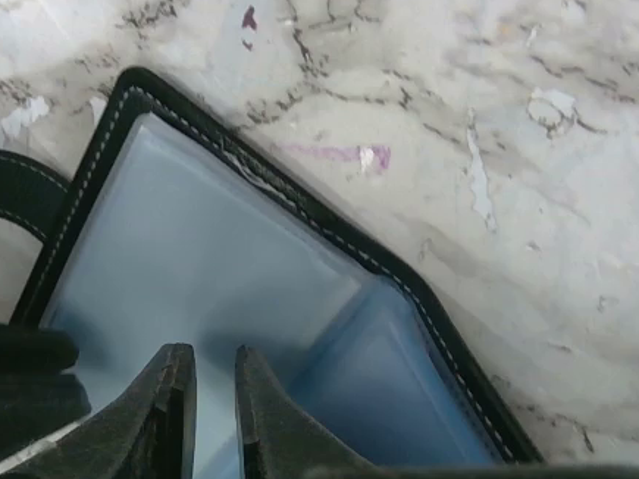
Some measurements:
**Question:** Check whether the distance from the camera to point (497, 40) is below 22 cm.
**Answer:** Yes.

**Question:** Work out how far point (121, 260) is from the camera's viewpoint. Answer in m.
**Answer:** About 0.155 m.

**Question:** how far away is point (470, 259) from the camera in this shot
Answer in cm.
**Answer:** About 13.3 cm.

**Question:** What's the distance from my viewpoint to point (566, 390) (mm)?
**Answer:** About 135 mm.

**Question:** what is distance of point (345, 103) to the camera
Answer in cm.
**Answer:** About 13.3 cm.

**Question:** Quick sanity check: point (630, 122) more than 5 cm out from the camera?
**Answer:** Yes.

